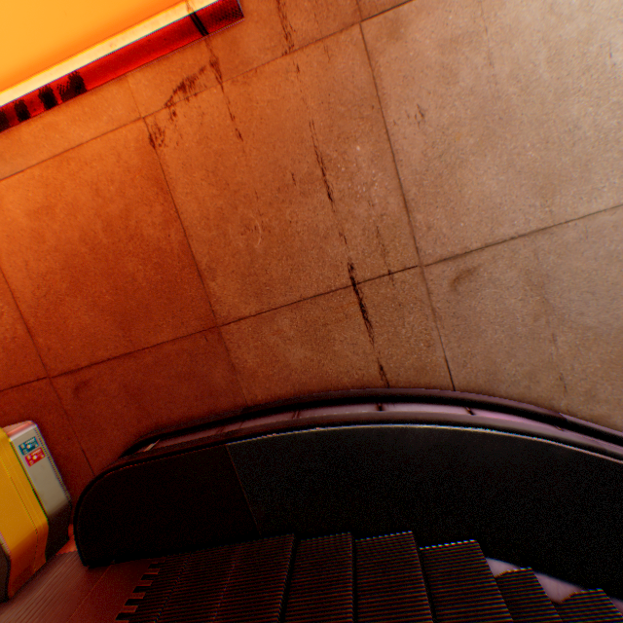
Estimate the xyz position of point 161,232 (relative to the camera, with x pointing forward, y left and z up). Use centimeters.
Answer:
(221, 107, 56)

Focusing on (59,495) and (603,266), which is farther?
(59,495)

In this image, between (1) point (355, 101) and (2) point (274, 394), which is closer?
(1) point (355, 101)

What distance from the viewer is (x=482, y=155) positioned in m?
1.90

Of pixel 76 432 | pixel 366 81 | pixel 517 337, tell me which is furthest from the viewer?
pixel 76 432

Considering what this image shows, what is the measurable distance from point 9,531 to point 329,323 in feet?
8.34

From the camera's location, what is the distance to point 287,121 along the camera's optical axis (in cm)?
199

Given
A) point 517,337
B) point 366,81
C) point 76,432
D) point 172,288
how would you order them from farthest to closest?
1. point 76,432
2. point 172,288
3. point 517,337
4. point 366,81

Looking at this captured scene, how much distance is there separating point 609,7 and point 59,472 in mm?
4722

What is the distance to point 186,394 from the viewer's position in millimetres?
2426

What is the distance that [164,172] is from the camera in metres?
2.14

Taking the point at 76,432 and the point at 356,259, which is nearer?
the point at 356,259

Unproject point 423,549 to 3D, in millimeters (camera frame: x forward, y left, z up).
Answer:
(1816, -656, -1388)

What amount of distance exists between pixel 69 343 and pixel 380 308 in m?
2.42

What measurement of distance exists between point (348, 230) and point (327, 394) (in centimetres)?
111

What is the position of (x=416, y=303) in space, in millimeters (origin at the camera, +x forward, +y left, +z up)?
(2100, -705, 56)

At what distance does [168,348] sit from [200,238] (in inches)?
34.3

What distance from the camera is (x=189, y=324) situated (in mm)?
2318

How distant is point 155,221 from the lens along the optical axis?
2.21 metres

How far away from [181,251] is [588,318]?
9.03 feet

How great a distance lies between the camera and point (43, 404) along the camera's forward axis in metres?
2.60

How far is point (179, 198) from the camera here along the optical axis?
2.16 metres

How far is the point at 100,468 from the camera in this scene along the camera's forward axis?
2648mm
